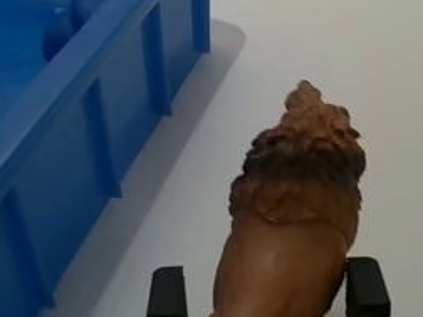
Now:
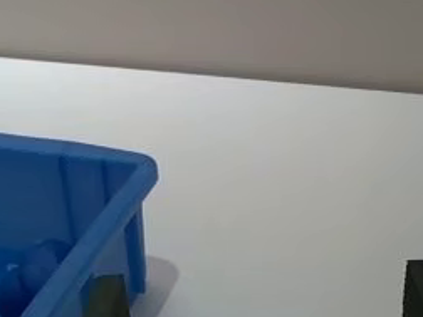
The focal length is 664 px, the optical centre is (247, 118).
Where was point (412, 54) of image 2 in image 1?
out of view
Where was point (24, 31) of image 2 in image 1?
out of view
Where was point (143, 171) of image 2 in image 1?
out of view
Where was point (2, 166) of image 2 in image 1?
out of view
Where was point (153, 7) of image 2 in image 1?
out of view
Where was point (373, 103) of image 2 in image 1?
out of view
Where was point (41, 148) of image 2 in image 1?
out of view
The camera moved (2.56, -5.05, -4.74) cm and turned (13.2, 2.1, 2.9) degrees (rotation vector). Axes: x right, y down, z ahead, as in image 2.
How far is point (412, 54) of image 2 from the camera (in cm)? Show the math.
In image 1: out of view, so can't triangulate
Depth ≈ 56.6 cm
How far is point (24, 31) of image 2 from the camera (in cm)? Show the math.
In image 1: out of view, so can't triangulate
Depth ≈ 63.0 cm
